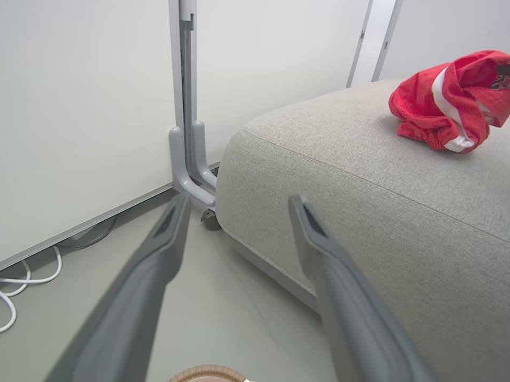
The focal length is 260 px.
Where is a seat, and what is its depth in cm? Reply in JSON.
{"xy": [385, 212], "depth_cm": 31.7}
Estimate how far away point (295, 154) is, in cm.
39.8
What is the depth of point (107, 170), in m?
0.59
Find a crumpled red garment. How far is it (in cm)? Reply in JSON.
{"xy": [417, 105], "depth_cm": 37.0}
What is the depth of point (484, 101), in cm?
30.5
